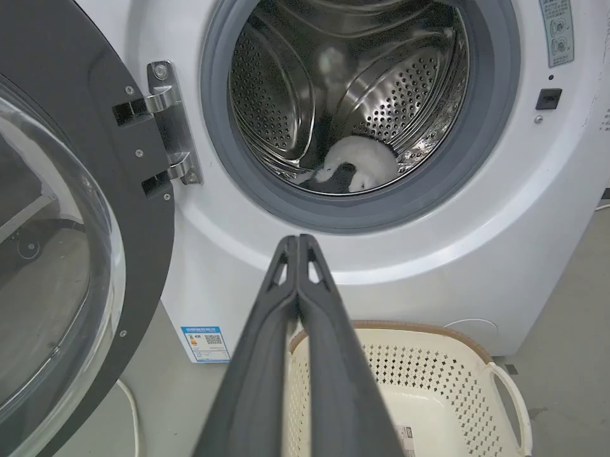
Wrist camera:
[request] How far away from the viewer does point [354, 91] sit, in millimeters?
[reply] 682 mm
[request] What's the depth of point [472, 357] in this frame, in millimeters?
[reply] 460 mm
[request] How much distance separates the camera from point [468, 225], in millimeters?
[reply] 419 mm
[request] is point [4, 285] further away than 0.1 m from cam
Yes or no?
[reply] Yes
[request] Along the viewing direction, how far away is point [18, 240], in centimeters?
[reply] 23.5 cm
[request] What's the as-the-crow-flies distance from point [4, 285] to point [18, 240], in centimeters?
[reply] 4.4 cm
